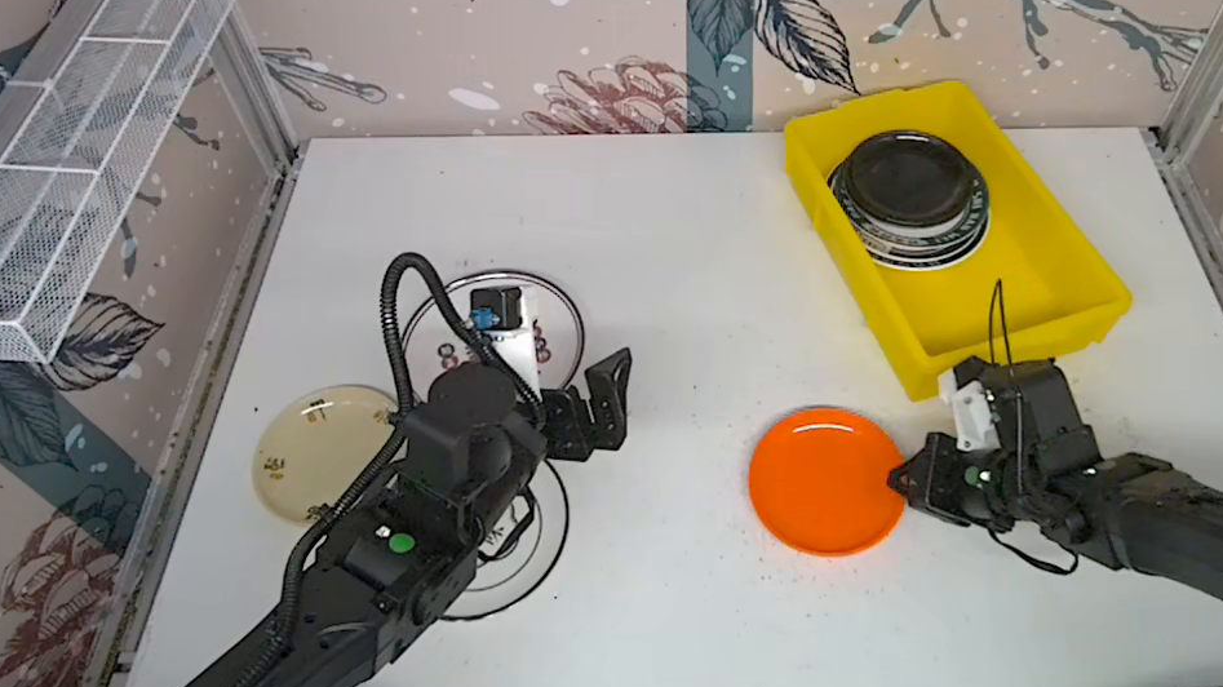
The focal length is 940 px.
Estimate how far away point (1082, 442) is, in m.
0.726
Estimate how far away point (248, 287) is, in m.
1.164
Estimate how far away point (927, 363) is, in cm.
91.4
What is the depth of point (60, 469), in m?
0.865
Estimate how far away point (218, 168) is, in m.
1.154
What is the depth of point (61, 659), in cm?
84.0
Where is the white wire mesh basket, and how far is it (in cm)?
(29, 235), 74.3 cm
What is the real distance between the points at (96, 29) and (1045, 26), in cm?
104.2
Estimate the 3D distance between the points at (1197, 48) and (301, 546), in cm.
116.2
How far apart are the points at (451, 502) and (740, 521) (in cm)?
39.0
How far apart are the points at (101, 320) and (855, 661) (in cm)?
78.5
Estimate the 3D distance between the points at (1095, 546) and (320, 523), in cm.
53.0
